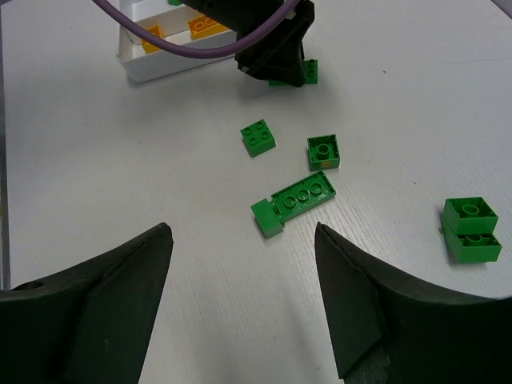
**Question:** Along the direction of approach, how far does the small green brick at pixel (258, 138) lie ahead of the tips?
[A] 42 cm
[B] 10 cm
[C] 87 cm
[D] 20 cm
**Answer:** [D] 20 cm

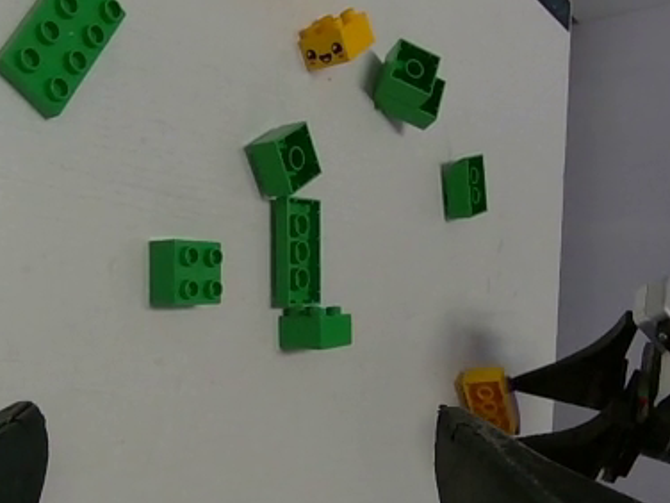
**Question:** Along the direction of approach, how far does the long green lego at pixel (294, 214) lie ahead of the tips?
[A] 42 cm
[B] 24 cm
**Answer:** [B] 24 cm

